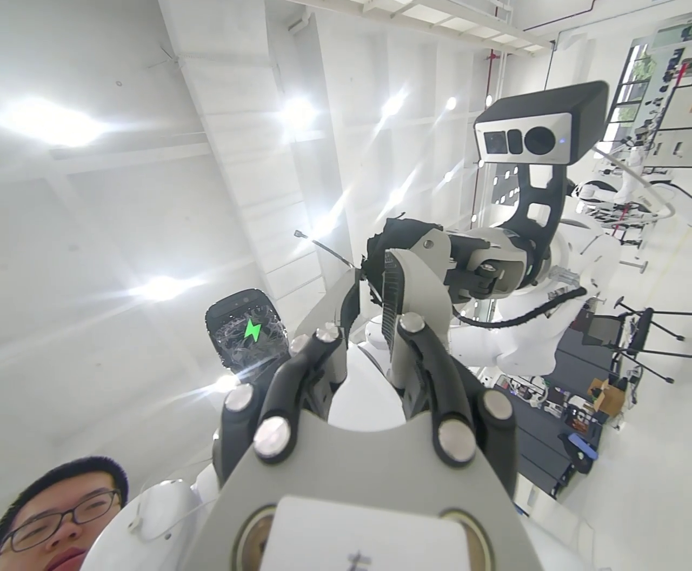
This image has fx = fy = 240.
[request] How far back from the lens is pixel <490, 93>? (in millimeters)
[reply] It's 4662 mm away.
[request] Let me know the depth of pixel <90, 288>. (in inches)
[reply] Maybe 76.5 in.
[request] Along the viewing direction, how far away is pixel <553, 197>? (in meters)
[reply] Somewhere near 0.186 m.
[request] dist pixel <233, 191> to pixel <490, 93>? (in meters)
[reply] They're about 5.122 m apart.
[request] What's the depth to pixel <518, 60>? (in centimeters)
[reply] It's roughly 430.4 cm from the lens.
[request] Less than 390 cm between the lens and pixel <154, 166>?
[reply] Yes
